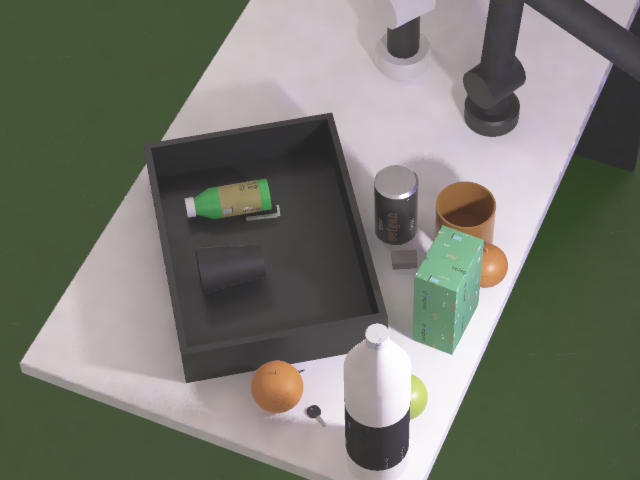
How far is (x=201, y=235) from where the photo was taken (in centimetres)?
265.4

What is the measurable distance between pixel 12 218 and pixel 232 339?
1.179 metres

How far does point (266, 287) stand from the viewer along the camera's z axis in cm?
259.1

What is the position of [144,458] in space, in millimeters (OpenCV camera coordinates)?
(-329, 410, 3228)

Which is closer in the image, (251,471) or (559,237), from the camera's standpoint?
(251,471)

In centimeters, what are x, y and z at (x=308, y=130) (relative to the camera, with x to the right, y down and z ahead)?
(-1.8, -17.2, 271.0)

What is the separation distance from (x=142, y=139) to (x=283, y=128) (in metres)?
1.060

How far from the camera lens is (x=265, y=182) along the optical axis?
2652 millimetres

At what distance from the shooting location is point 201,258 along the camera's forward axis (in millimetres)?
2541

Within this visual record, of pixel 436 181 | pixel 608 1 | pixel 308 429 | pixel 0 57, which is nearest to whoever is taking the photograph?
pixel 308 429

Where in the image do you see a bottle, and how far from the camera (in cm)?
[230,200], 263.9 cm

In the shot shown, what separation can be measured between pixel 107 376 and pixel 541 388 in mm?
1083

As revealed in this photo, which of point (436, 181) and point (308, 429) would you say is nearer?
point (308, 429)

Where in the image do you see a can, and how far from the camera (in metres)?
(396,204), 2.550 metres

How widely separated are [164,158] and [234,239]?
0.176 m

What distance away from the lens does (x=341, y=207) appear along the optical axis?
105.50 inches

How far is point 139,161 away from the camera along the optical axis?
144.29 inches

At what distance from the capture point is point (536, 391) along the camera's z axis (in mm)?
3294

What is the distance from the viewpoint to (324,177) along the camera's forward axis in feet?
8.913
